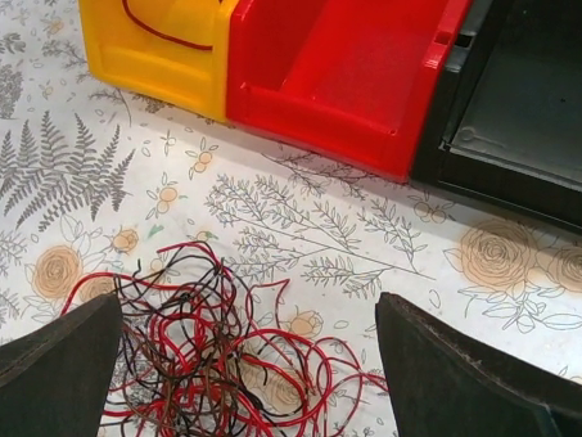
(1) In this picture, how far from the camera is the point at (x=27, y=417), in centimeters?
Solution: About 8.4 cm.
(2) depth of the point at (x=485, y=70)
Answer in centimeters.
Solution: About 33.0 cm.
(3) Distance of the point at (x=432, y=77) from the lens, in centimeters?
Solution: About 25.5 cm.
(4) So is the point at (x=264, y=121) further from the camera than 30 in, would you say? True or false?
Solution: False.
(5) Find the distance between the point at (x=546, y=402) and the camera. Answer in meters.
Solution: About 0.074 m.
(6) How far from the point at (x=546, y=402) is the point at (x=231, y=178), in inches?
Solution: About 11.3 in.
